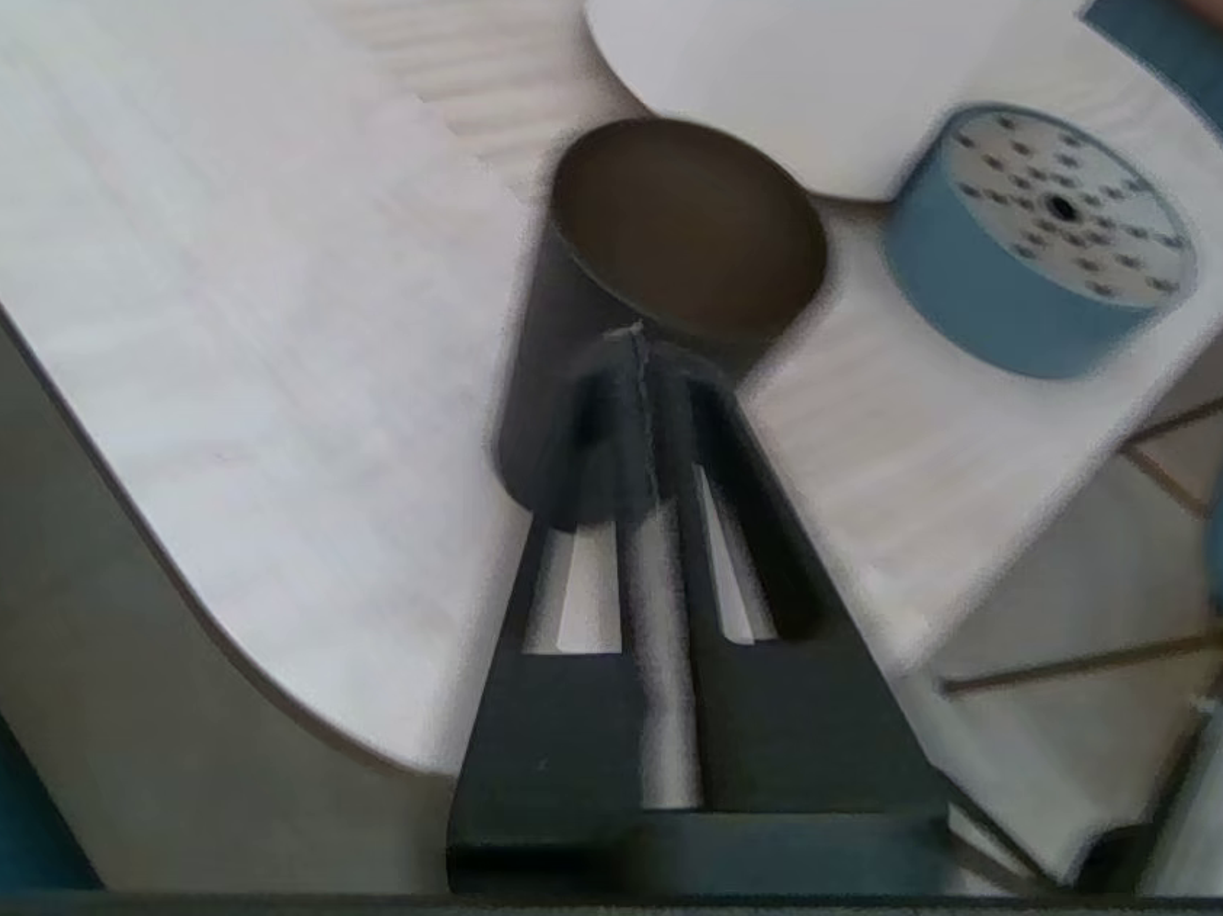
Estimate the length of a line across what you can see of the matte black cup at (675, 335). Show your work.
Physical span ≈ 6.5 cm
Endpoints: (527, 299), (762, 357)
Span in pixels = √((762 - 527)² + (357 - 299)²) = 242 px
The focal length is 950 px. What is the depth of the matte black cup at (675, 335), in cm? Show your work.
Depth = focal length × physical span / span in pixels = 950 × 6.5 / 242 = 25.5 cm
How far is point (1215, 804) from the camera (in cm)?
35.2
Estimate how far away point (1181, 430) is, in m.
1.557
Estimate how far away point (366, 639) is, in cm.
28.8
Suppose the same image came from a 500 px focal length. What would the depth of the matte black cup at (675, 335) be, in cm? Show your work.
Depth = focal length × physical span / span in pixels = 500 × 6.5 / 242 = 13.4 cm
